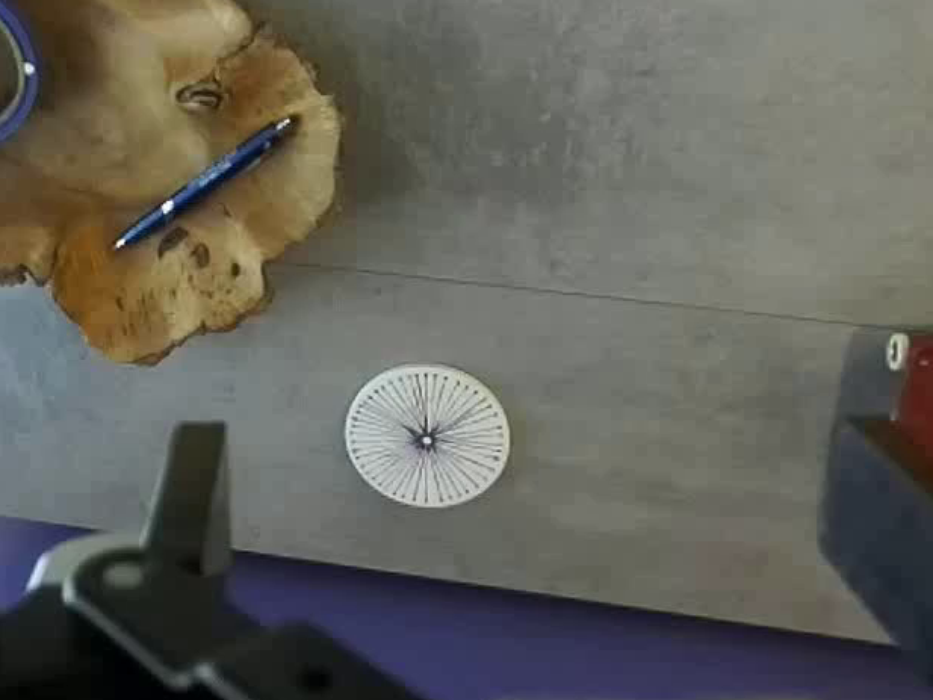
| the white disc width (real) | 10.5 centimetres |
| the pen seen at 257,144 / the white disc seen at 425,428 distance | 21.5 centimetres |
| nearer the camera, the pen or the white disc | the pen |
